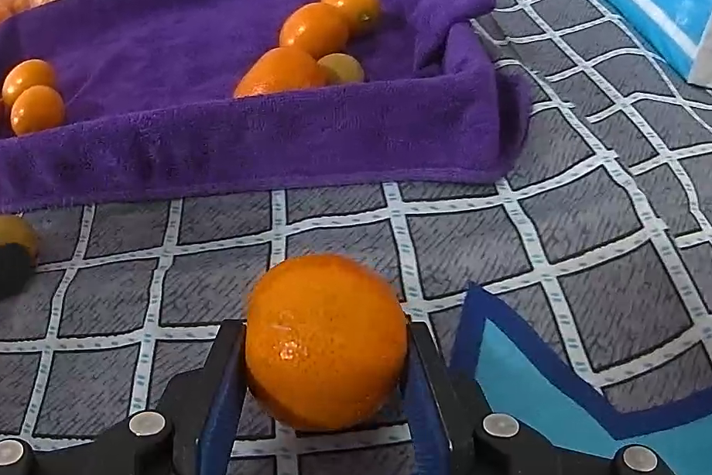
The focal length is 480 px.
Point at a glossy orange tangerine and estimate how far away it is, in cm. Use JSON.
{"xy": [325, 341], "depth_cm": 9.9}
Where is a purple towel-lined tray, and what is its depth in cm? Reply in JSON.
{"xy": [192, 151], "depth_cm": 17.2}
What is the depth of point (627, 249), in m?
0.13
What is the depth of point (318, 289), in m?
0.11
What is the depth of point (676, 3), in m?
0.19
